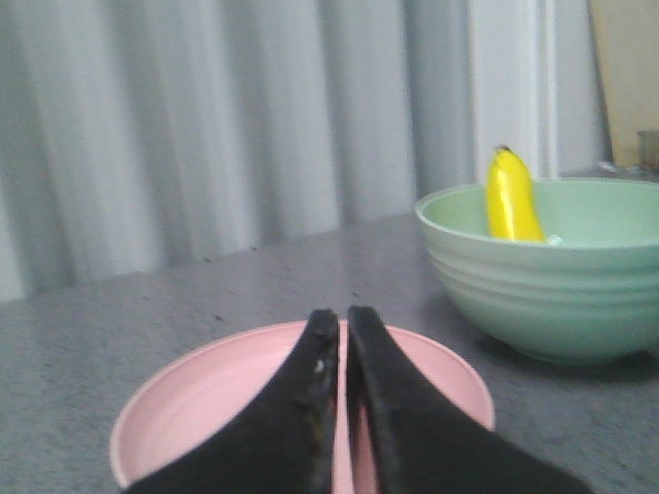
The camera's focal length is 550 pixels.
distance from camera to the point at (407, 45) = 0.76 metres
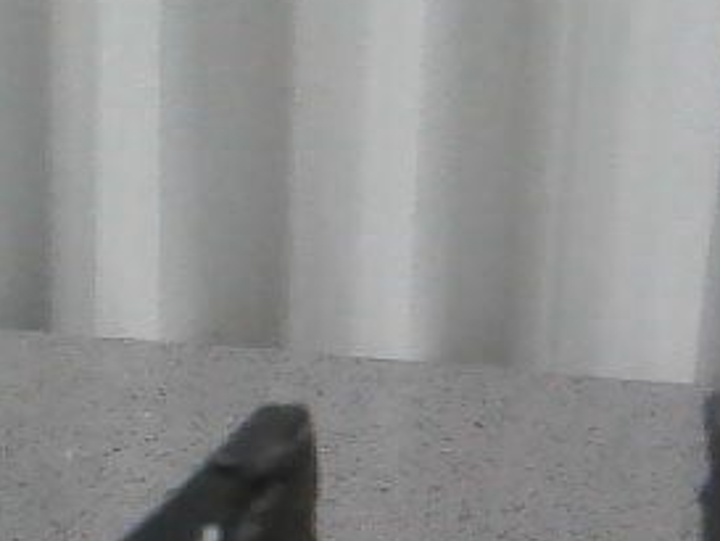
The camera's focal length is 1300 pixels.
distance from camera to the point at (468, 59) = 0.69 metres
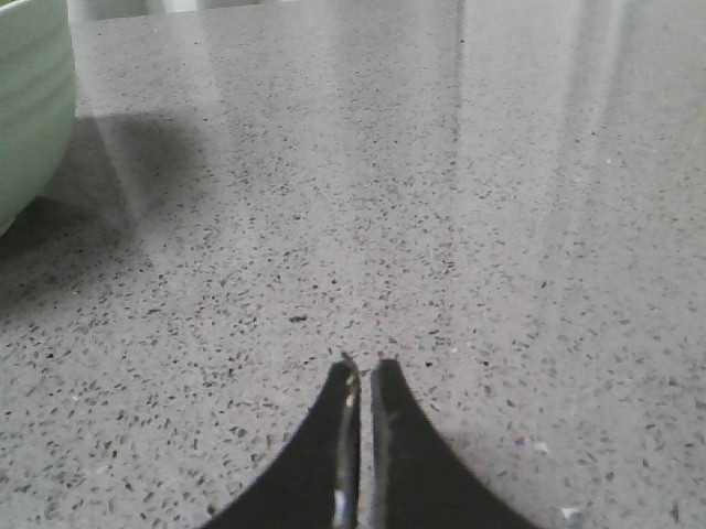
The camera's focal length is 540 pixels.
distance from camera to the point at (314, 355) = 0.18 metres
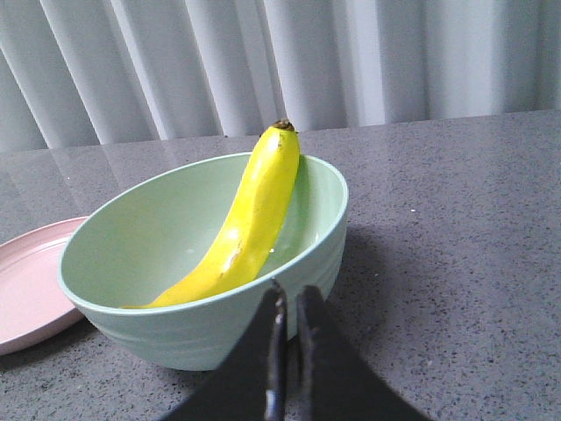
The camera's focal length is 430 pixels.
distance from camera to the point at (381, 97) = 0.62 metres
